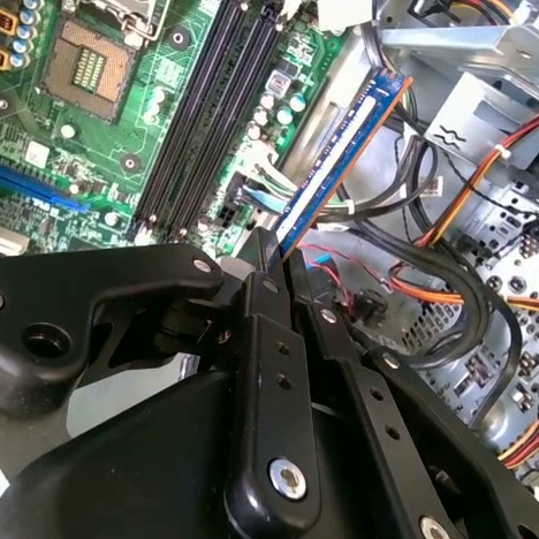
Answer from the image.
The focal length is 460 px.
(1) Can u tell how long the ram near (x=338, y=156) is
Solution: 63 millimeters
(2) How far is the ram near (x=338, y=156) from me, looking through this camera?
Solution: 143 millimeters
